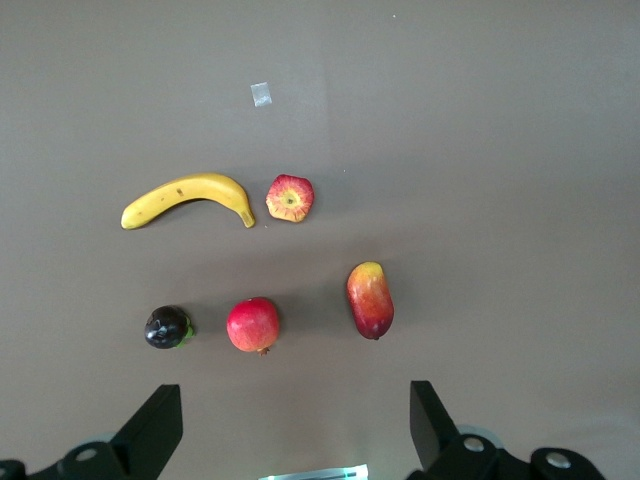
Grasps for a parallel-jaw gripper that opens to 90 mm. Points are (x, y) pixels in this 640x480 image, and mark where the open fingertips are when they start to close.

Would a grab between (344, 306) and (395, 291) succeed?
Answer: Yes

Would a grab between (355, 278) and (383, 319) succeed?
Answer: No

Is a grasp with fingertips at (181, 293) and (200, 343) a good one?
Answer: No

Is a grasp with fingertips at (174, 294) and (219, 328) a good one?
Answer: No

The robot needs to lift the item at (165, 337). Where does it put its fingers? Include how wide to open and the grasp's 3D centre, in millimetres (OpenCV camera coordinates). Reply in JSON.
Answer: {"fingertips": [[146, 309], [193, 340]], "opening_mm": 85, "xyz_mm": [-235, 124, 593]}

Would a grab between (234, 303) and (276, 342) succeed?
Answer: Yes

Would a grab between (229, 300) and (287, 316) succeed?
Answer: No

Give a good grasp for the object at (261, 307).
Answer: [[225, 317], [283, 331]]

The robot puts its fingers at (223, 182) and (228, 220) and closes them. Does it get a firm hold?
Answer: No

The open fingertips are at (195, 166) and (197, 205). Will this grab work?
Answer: Yes

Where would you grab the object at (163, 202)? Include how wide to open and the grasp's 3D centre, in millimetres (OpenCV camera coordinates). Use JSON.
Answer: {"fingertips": [[187, 169], [190, 208]], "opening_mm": 57, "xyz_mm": [-194, -81, 562]}

